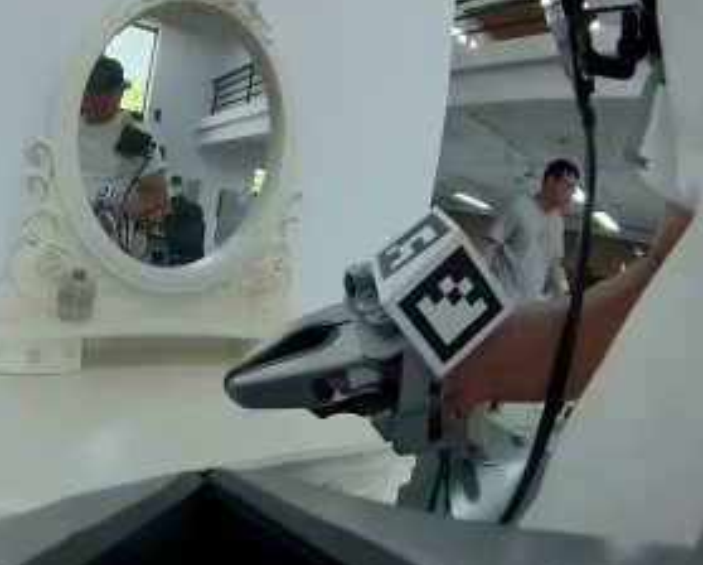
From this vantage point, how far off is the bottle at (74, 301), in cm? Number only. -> 52.3
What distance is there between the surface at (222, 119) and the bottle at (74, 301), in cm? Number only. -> 47.9
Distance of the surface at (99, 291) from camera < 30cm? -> no
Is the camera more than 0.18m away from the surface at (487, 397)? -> yes
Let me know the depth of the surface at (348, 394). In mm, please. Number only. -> 269
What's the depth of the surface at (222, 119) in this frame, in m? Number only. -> 0.731
